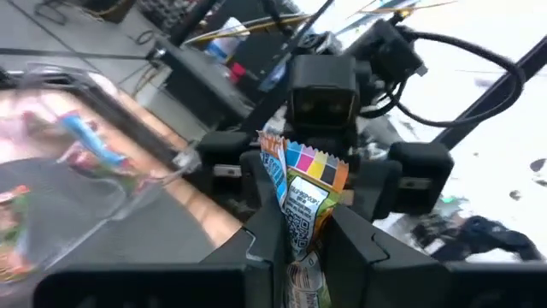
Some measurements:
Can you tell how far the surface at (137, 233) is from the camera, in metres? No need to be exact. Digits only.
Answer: 0.44
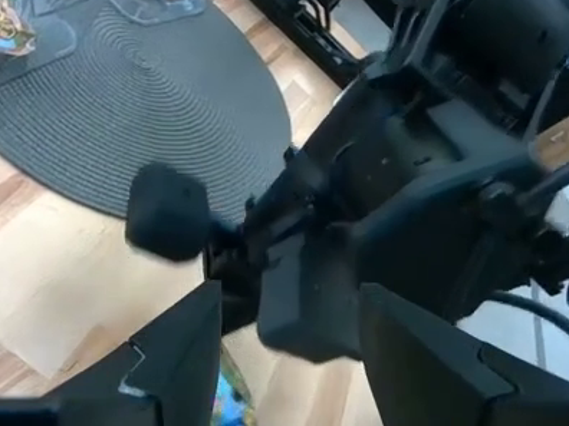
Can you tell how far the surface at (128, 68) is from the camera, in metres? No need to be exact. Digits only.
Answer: 0.44
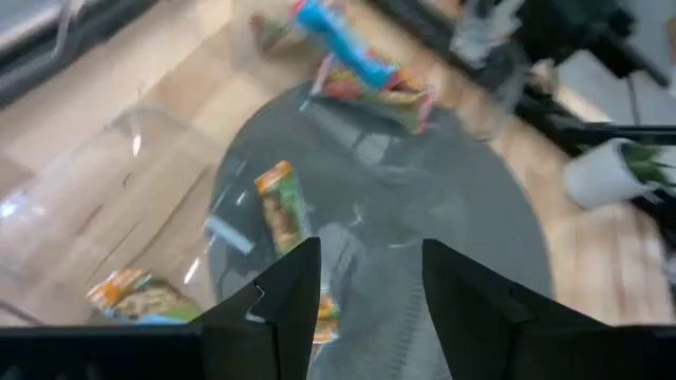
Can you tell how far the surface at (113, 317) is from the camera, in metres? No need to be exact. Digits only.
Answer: 0.19
